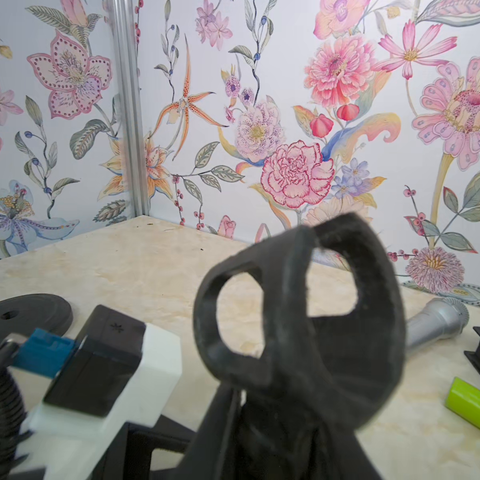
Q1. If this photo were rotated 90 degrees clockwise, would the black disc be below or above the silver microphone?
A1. above

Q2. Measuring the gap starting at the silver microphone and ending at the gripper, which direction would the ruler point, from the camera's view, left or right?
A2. left

